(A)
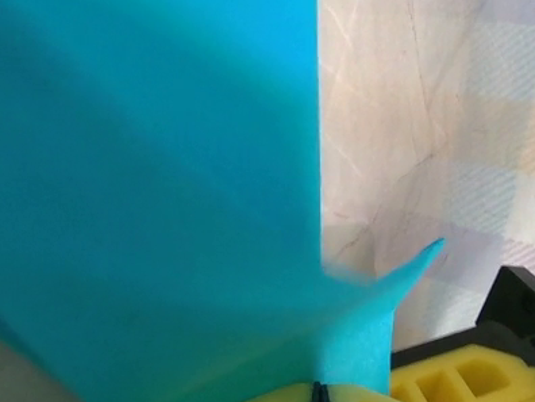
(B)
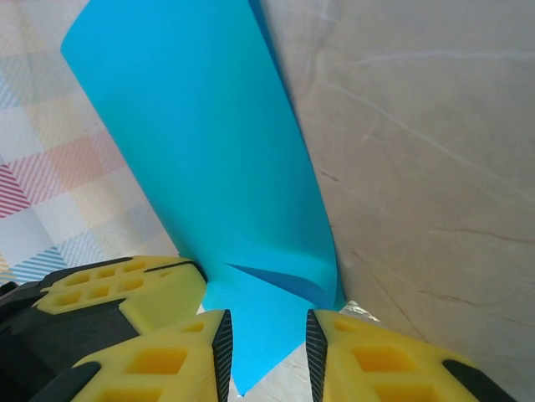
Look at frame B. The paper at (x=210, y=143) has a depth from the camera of 10.1 centimeters.
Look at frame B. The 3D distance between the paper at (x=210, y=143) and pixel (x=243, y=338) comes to 9.5 centimeters.
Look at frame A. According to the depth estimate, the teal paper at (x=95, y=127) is 5.7 centimeters from the camera.
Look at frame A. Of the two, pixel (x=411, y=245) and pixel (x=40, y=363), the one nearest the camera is pixel (x=40, y=363).
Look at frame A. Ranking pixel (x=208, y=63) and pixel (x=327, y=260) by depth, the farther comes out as pixel (x=327, y=260).
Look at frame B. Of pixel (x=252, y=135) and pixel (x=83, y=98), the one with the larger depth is pixel (x=83, y=98).
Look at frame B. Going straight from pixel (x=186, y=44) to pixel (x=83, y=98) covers 10.5 centimeters.
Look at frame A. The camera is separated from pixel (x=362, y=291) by 10.4 centimeters.
